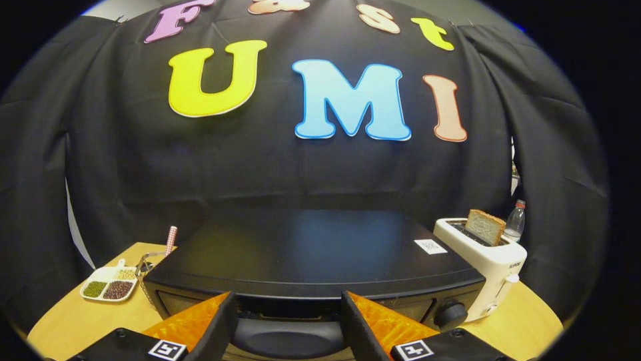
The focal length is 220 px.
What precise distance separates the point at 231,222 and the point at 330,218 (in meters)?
0.141

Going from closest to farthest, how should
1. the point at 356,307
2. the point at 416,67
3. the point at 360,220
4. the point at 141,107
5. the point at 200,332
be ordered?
the point at 200,332
the point at 356,307
the point at 360,220
the point at 141,107
the point at 416,67

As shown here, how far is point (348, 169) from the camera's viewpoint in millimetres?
637

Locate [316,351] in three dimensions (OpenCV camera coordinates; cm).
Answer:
(0.2, 12.8, 10.2)

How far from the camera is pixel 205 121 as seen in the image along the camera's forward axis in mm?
554

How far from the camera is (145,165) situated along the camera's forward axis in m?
0.519

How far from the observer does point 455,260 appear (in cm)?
18.9

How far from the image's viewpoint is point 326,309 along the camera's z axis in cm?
13.7

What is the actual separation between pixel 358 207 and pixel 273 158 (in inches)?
11.83

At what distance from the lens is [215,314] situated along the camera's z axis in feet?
0.294

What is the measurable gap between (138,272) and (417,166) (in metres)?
0.798

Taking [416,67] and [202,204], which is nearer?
[202,204]

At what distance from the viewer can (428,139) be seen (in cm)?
67.5

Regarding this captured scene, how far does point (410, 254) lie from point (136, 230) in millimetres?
772

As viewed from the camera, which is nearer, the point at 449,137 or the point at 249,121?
the point at 249,121

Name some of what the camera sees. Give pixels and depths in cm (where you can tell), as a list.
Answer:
- black knob (452, 313): 14.3 cm
- white pop-up toaster (488, 263)
- plastic bottle (516, 221)
- rounded black door handle (288, 338): 10.7 cm
- black toaster oven (315, 250): 21.2 cm

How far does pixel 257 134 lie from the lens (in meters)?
0.586

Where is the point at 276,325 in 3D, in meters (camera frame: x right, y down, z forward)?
(-0.027, 0.113, 0.115)
